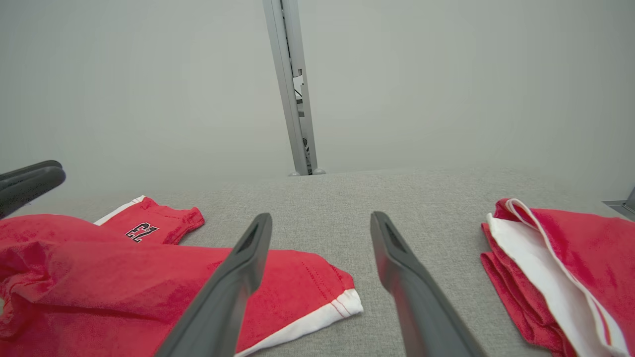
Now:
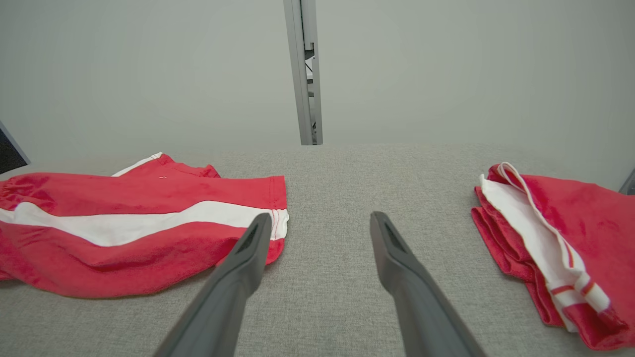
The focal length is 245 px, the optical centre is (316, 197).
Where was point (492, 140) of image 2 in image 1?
[492, 154]
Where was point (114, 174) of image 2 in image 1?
[95, 222]
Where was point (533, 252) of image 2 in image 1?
[557, 313]
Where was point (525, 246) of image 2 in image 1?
[548, 307]
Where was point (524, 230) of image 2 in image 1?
[544, 285]
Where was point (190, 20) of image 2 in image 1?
[176, 54]
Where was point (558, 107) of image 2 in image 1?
[558, 117]
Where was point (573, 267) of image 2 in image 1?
[610, 344]
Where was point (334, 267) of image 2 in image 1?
[325, 341]
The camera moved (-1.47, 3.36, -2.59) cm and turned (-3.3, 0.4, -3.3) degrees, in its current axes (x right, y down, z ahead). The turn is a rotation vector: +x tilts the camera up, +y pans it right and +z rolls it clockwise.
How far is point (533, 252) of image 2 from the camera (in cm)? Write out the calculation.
In image 1: (557, 313)
Lens distortion: too large to triangulate
Depth ~ 17.4 cm
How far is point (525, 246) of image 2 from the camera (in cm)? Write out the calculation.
In image 1: (548, 307)
Lens distortion: too large to triangulate
Depth ~ 18.0 cm
